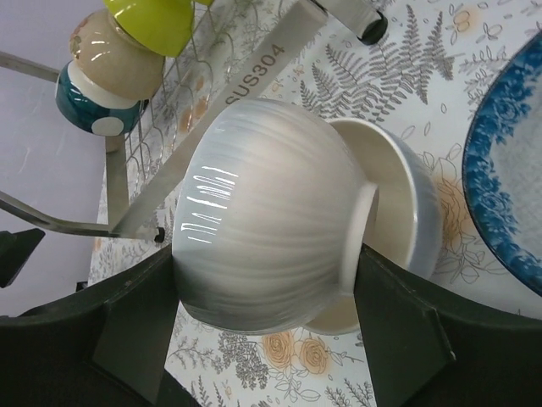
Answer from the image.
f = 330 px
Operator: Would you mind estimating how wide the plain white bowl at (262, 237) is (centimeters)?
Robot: 6.8 cm
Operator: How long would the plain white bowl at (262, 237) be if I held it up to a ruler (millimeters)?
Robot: 99 mm
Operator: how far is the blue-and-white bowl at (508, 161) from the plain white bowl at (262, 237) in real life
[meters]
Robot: 0.109 m
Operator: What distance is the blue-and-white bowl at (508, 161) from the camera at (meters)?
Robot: 0.138 m
